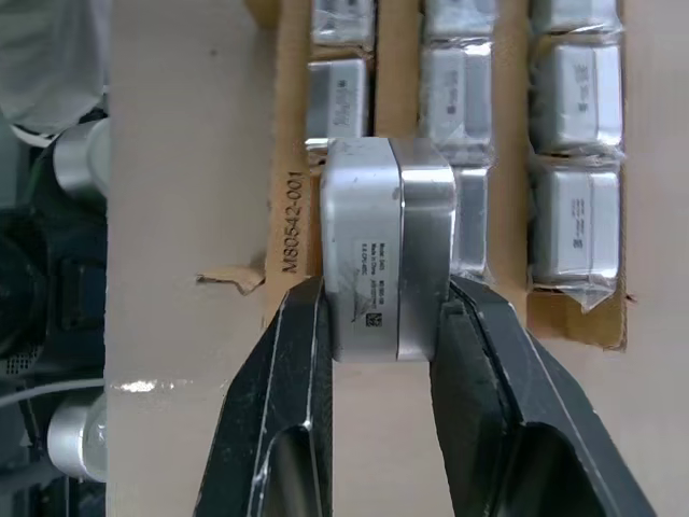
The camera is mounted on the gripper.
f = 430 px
camera to point (x=59, y=138) longer than camera to point (x=296, y=290)?
Yes.
What depth does the camera see point (x=53, y=173) at (centimeters)?
37.9 cm.
Which one is closer to the lens, point (x=566, y=269) or point (x=286, y=307), in this image?
Point (x=286, y=307).
Work out how far point (x=486, y=406) is from the camera's viewpoint. In centimeters, please.
5.9 cm.
How far does the camera sit from point (x=65, y=136) (centimeters)?
40.2 cm.
how far point (x=53, y=173) from point (x=286, y=307)
In centimeters, please.
39.9 cm.
